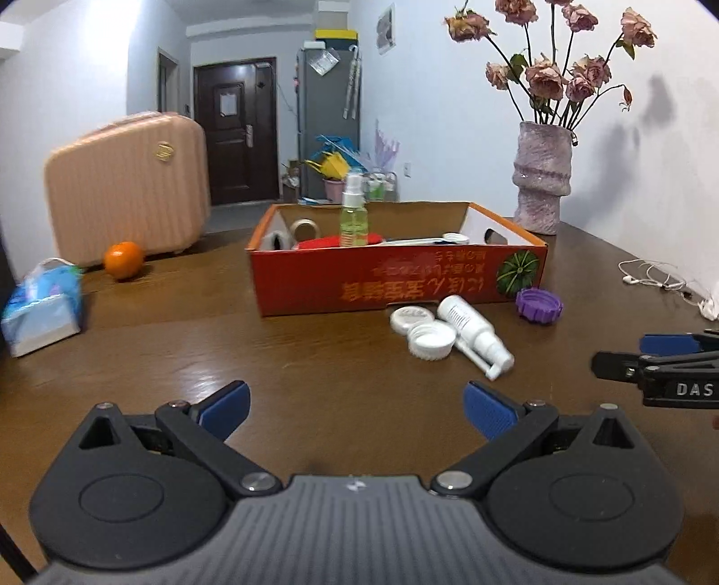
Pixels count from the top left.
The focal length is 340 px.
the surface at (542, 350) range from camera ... 28 centimetres.
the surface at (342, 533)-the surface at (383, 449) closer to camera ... The surface at (342, 533).
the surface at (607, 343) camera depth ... 29 centimetres.
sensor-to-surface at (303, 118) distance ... 269 centimetres.
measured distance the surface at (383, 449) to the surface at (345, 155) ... 260 centimetres.
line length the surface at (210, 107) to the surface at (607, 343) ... 496 centimetres.
